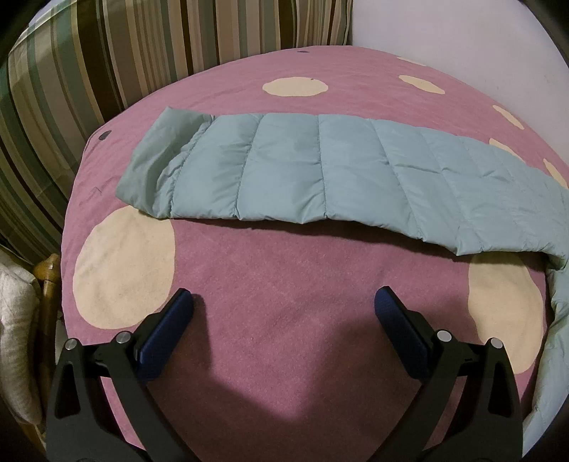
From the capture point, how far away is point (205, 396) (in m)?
0.08

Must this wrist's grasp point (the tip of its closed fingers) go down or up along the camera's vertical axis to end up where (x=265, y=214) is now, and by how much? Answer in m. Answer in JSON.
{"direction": "up", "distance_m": 0.045}

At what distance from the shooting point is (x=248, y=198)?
0.438 ft

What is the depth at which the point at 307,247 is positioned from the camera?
0.12 metres

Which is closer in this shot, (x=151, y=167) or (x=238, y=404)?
(x=238, y=404)

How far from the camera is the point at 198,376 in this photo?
85 mm

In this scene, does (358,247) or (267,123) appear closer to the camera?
(358,247)

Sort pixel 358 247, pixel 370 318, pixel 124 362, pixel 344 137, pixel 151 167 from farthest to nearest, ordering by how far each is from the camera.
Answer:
1. pixel 344 137
2. pixel 151 167
3. pixel 358 247
4. pixel 370 318
5. pixel 124 362

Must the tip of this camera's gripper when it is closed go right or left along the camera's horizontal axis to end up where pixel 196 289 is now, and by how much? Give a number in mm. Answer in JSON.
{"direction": "left", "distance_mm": 49}

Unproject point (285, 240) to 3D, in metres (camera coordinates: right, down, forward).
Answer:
(0.000, 0.005, 0.126)

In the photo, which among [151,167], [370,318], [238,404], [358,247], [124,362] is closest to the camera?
[124,362]

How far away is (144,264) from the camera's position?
0.12 metres

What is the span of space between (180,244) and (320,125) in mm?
154

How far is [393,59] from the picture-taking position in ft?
1.53

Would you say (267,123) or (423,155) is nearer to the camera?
(423,155)

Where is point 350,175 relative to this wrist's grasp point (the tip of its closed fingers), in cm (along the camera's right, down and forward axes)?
(4.4, -7.3, 0.9)

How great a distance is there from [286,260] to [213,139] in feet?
0.43

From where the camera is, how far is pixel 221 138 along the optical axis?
176mm

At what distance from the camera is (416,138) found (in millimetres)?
171

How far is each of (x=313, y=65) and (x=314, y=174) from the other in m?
0.40

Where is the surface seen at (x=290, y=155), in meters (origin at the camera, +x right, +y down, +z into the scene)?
(0.003, -0.057, 0.155)

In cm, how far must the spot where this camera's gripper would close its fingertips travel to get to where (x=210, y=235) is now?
5.7

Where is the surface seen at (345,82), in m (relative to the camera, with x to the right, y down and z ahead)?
(0.099, -0.247, 0.288)

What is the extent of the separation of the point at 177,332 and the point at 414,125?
0.28m

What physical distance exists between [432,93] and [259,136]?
1.199ft

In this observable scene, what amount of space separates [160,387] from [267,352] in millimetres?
65

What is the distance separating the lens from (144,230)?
0.14 meters
